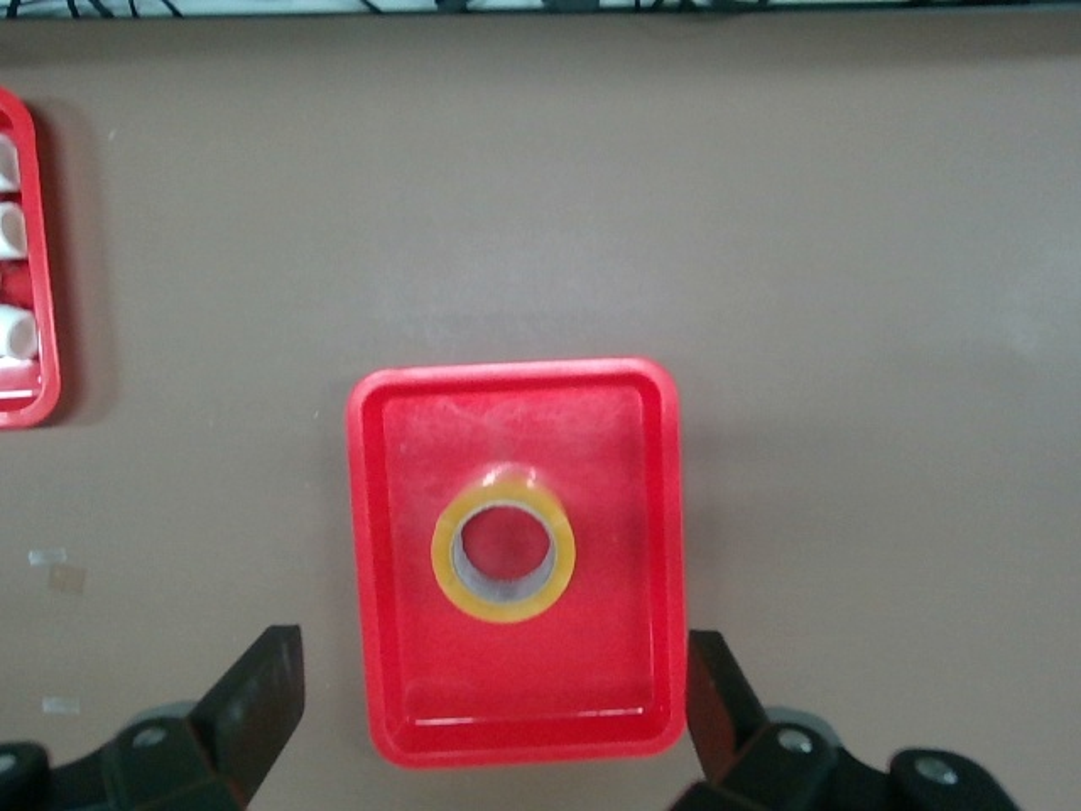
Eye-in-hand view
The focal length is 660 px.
Input: Is the red tray at (580,680) small enough across to fit a 60 centimetres opening?
Output: Yep
Input: Would the tape at (485,598) make it through a 5 centimetres-wide passage?
Output: Nope
Input: What is the direct line distance between the tape at (485,598) and the red tray at (580,680) (centimetres)? Number only.
Output: 13
